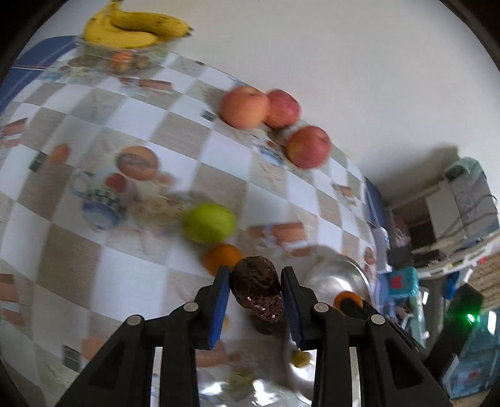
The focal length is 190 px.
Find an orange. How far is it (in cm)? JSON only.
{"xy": [224, 255], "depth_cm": 17.1}
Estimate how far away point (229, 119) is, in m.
0.250
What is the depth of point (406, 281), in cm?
38.0
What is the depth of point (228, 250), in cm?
17.6
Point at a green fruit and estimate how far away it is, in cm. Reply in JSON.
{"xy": [211, 222], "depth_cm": 16.6}
